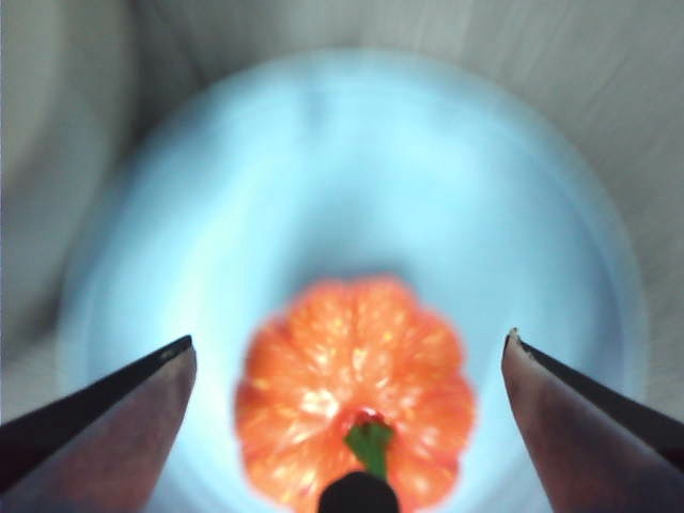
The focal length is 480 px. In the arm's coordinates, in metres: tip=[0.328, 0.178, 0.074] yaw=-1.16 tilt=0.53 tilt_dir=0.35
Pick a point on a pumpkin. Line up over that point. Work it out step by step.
Pumpkin: pixel (358, 401)
Where the gripper would land: (349, 347)
Error right in the image ≈ 0.003 m
Error up in the image ≈ -0.016 m
Image right, in the arm's axes = (cos(yaw), sin(yaw)) = (cos(-1.16), sin(-1.16)) = (0.399, -0.917)
Image up, in the arm's axes = (-sin(yaw), cos(yaw)) = (0.917, 0.399)
Move = error right · image right + error up · image up = 0.003 · (0.399, -0.917) + (-0.016) · (0.917, 0.399) = (-0.013, -0.009) m
Target = tip + move = (0.328, 0.178) + (-0.013, -0.009) = (0.315, 0.169) m
Distance to move = √((-0.013)² + (-0.009)²) = 0.016 m
Lined up before moving (within 0.02 m)? 0.016 < 0.02, so yes
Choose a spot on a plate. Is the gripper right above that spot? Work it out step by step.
Plate: pixel (353, 182)
Where the gripper would land: (349, 347)
Error right in the image ≈ 0.003 m
Error up in the image ≈ 0.064 m
Image right, in the arm's axes = (cos(yaw), sin(yaw)) = (cos(-1.16), sin(-1.16)) = (0.399, -0.917)
Image up, in the arm's axes = (-sin(yaw), cos(yaw)) = (0.917, 0.399)
Move = error right · image right + error up · image up = 0.003 · (0.399, -0.917) + 0.064 · (0.917, 0.399) = (0.060, 0.023) m
Target = tip + move = (0.328, 0.178) + (0.060, 0.023) = (0.388, 0.201) m
Distance to move = √(0.060² + 0.023²) = 0.064 m
Lined up (within 0.02 m)? 0.064 ≥ 0.02, so no
